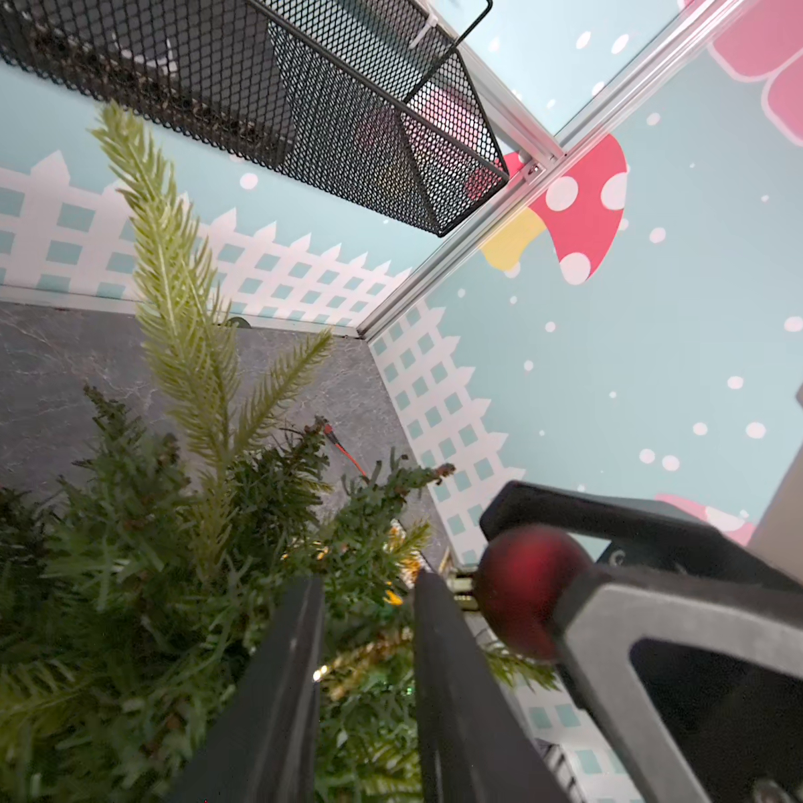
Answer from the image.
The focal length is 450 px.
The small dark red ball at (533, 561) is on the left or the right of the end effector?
right
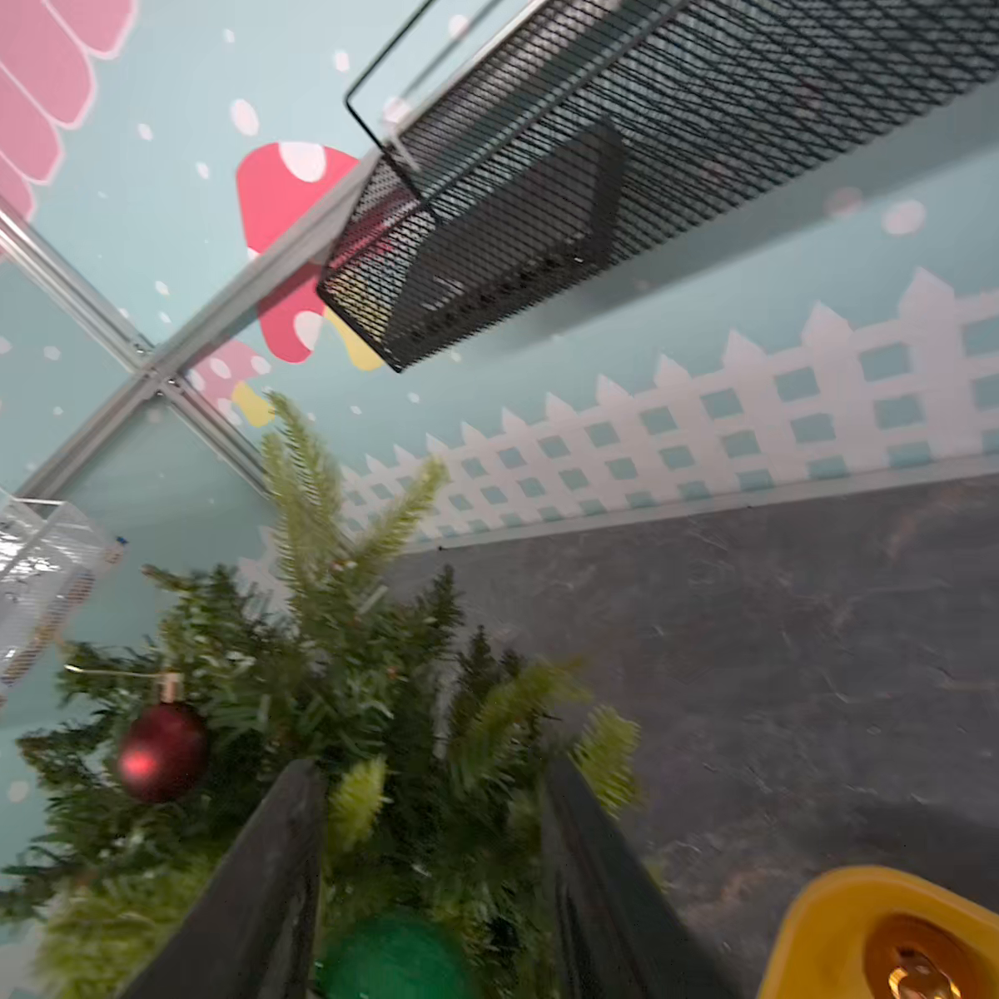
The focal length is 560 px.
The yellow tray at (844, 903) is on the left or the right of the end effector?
right
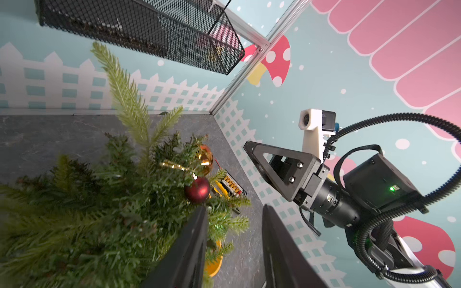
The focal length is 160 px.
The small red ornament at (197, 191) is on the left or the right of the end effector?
left
